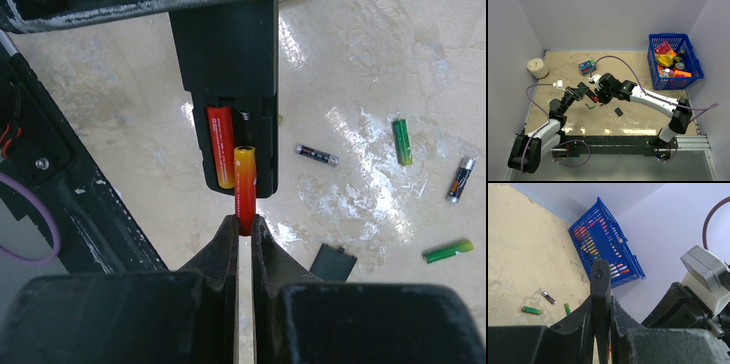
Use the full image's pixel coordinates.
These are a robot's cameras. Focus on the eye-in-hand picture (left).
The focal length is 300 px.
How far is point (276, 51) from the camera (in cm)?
10.8
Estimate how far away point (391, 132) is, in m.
0.284
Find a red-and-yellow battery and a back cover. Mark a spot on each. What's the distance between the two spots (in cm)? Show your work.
Red-and-yellow battery: pixel (244, 178), depth ≈ 13.1 cm
Back cover: pixel (334, 263), depth ≈ 30.7 cm
Gap in the image plane ≈ 12.2 cm
Depth gap = 30.7 - 13.1 = 17.6 cm
Distance = √(gap in the image plane² + depth gap²) = √(12.2² + 17.6²) = 21.4 cm
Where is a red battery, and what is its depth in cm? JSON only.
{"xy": [219, 143], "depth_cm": 13.2}
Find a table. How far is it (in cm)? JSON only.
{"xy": [379, 61], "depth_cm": 27.5}
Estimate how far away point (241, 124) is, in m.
0.126
